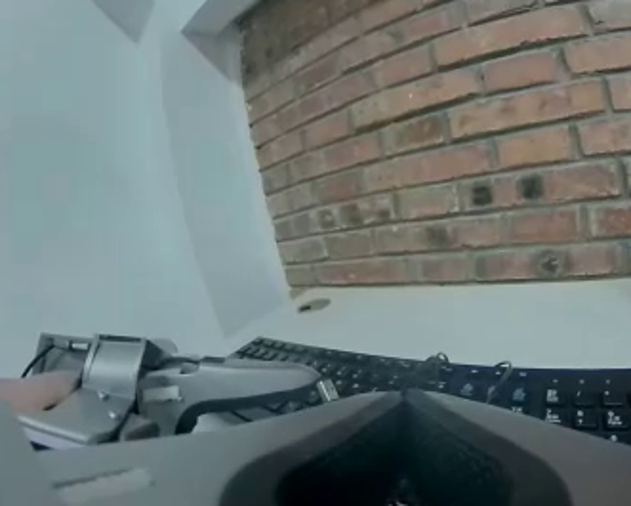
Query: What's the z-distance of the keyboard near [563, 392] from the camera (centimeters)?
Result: 14.6 centimetres.
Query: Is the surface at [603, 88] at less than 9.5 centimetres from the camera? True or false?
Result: False.
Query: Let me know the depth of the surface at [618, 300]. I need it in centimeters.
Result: 23.1 centimetres.
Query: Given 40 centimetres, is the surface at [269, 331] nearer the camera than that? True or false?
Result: False.
